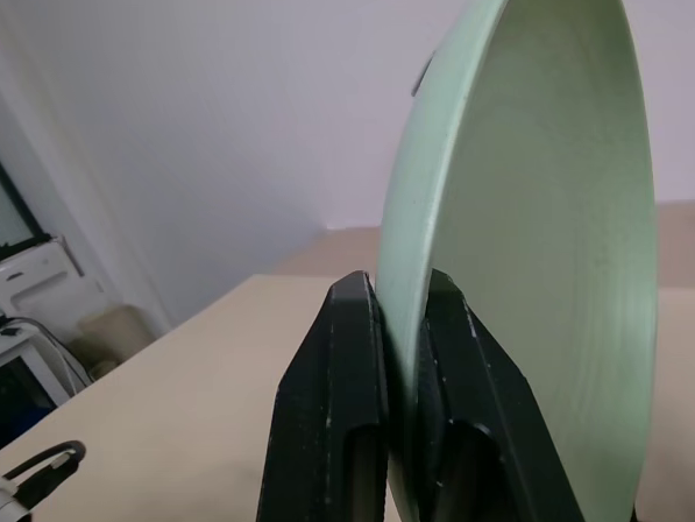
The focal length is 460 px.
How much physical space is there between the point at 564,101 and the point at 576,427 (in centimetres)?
12.0

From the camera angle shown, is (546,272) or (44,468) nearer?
(546,272)

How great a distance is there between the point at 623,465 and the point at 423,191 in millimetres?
169

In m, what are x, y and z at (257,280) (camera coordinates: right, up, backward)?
(-0.160, -0.035, -0.821)

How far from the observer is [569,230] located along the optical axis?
0.181m

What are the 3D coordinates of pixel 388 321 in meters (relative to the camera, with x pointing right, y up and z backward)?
(0.006, -0.009, -0.073)

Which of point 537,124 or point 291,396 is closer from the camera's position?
point 291,396

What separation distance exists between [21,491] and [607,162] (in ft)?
1.001

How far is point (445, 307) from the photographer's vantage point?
0.073 metres

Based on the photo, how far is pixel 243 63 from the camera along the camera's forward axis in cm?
85.5

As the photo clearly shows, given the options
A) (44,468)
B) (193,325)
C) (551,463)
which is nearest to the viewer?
(551,463)

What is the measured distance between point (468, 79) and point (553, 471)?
0.055 meters

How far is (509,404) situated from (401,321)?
19mm

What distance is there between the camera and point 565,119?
16.2 centimetres

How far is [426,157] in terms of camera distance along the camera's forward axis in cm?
7.0

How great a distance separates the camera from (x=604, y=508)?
164 millimetres

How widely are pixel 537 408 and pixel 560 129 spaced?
130 millimetres

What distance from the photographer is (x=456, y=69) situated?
2.80 inches

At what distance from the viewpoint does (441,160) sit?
0.067 metres

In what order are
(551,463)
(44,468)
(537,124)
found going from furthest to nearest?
(44,468) > (537,124) > (551,463)

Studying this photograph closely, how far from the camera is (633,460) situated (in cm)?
17.9

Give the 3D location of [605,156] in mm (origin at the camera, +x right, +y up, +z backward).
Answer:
(103, 42, -183)

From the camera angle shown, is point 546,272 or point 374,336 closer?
point 374,336
